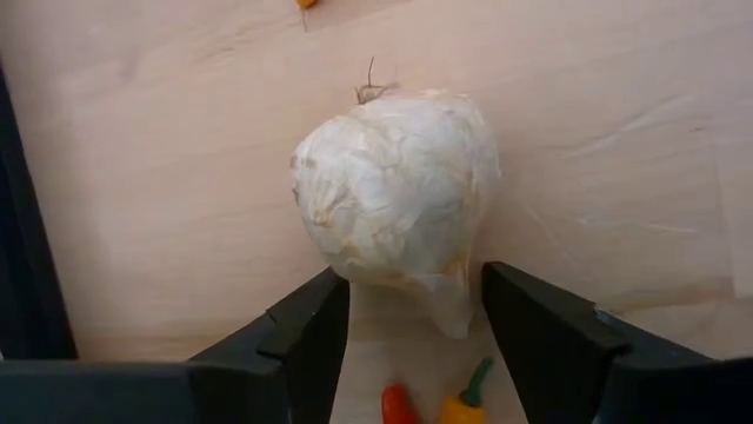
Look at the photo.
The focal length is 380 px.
Prompt: relative position of the white garlic bulb at (394, 201) wrt fingertips in gripper coords
(in cm)
Response: Left: 0.7 centimeters, up: 3.4 centimeters, back: 3.2 centimeters

